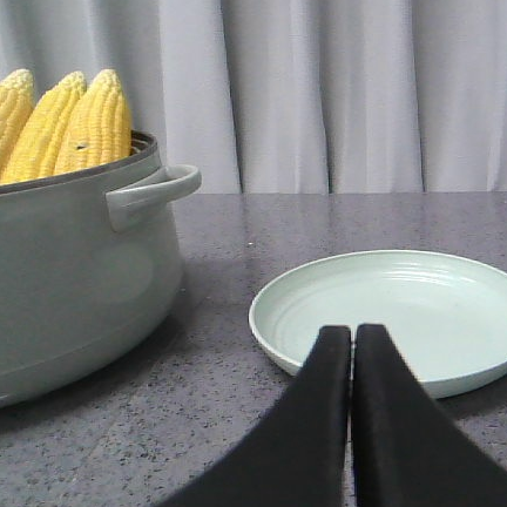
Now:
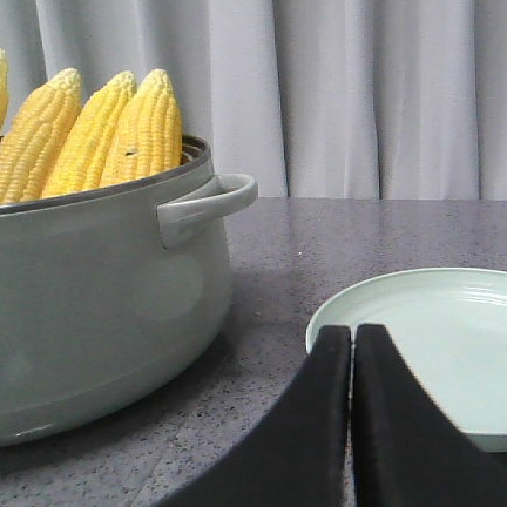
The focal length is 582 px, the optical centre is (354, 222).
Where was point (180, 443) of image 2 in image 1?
[132, 408]
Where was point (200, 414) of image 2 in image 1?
[150, 384]
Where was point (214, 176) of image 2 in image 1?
[161, 167]
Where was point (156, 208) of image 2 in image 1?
[105, 195]
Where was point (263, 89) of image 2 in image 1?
[214, 89]
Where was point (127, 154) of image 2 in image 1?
[78, 148]
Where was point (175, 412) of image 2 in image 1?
[127, 383]
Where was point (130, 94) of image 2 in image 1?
[81, 93]
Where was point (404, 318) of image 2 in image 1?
[342, 296]
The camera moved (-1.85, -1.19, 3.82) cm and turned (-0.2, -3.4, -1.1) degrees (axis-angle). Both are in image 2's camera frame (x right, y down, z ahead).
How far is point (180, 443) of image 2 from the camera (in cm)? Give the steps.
In image 1: (132, 408)
Lens distortion: small
Corrected for the turn = (132, 408) rotated by (0.2, 3.4, 1.1) degrees = (168, 398)
Parallax in y = 398 - 443 = -45 px
Pixels from centre = 398 - 222 = 176 px
Depth = (focal length * move down - pixels from centre * move ahead) / parallax = (582 * (-1.19) - 176 * 3.82) / (-45) = (-692.58 - 672.32) / (-45) = -1364.9 / (-45) = 30.3 cm
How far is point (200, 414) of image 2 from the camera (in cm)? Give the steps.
In image 1: (150, 384)
Lens distortion: small
Corrected for the turn = (150, 384) rotated by (0.2, 3.4, 1.1) degrees = (185, 375)
Parallax in y = 375 - 414 = -39 px
Pixels from centre = 375 - 222 = 153 px
Depth = (focal length * move down - pixels from centre * move ahead) / parallax = (582 * (-1.19) - 153 * 3.82) / (-39) = (-692.58 - 584.46) / (-39) = -1277.04 / (-39) = 32.7 cm
